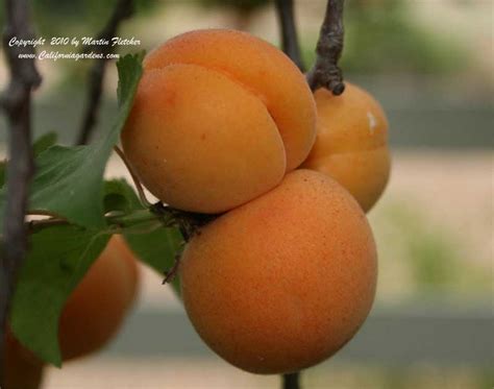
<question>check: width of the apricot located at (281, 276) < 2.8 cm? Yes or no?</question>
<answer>No</answer>
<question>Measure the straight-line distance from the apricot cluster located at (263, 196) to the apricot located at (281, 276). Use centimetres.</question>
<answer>About 2.1 cm</answer>
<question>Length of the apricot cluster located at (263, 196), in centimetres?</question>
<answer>About 8.1 cm</answer>
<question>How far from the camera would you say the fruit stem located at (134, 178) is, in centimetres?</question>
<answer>About 39.4 cm</answer>
